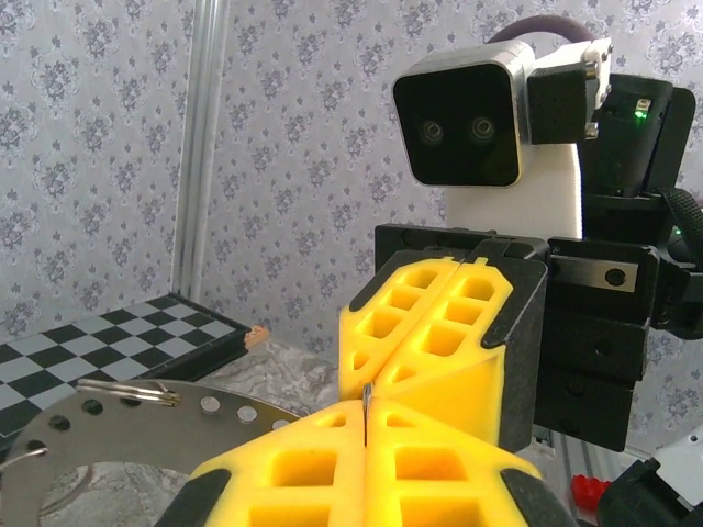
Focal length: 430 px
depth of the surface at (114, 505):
40.0 centimeters
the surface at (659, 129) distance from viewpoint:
20.0 centimeters
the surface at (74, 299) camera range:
67.5 centimeters
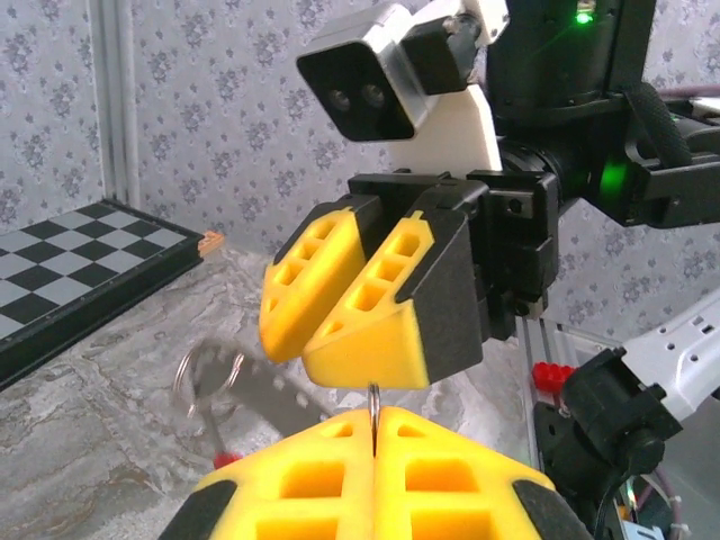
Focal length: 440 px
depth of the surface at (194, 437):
41.0 centimeters
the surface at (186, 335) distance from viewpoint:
51.9 centimeters
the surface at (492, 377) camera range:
57.2 centimeters
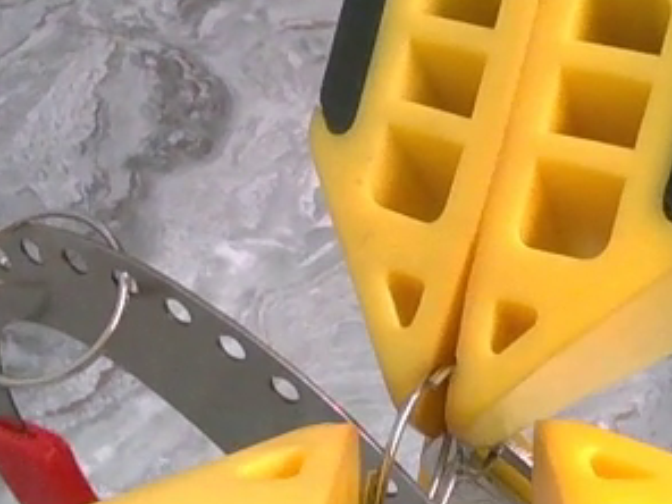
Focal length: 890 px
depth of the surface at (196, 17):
59.1 centimeters
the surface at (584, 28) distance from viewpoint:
10.0 centimeters
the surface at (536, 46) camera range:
9.9 centimeters
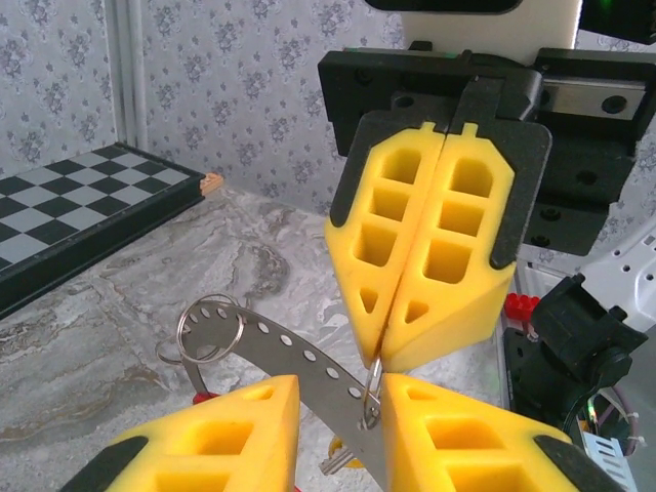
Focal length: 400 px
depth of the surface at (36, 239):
44.4 centimeters
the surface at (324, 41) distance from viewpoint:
63.8 centimeters
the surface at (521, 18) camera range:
11.5 centimeters
